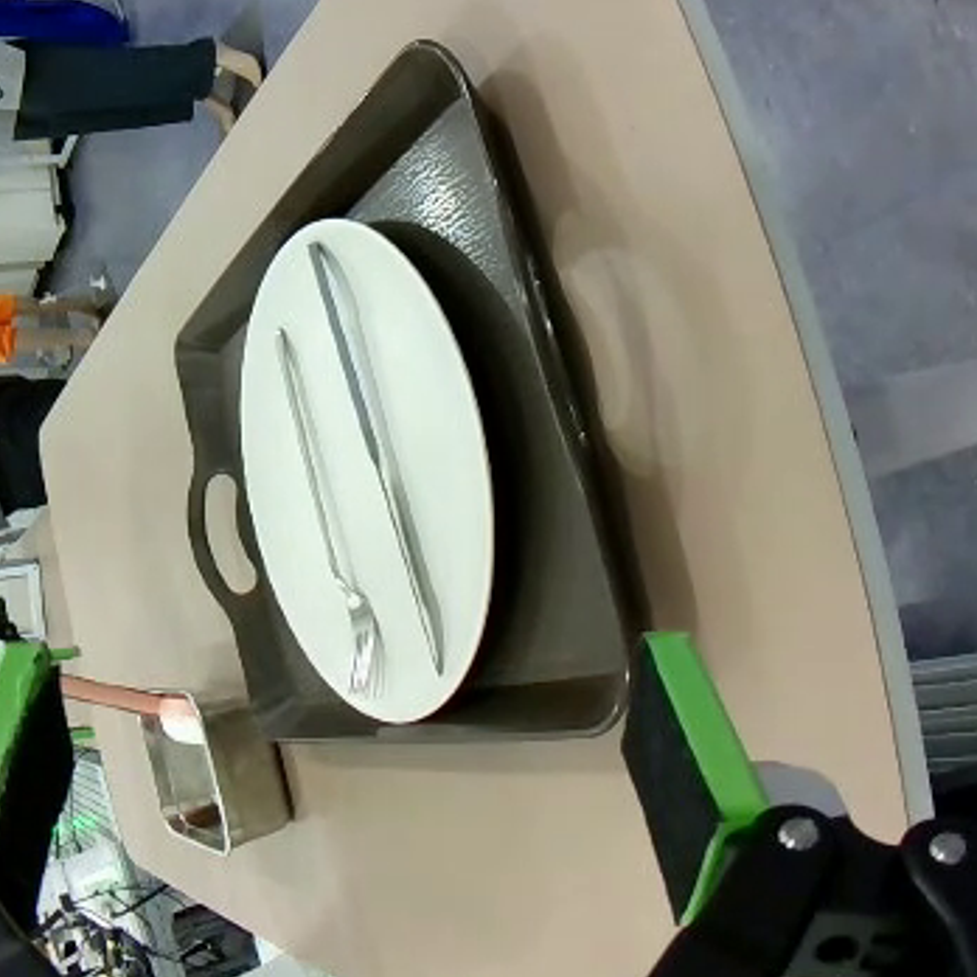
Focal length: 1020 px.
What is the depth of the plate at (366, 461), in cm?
51.3
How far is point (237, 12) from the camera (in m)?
2.549
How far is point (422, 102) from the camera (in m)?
0.440
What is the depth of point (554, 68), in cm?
38.3
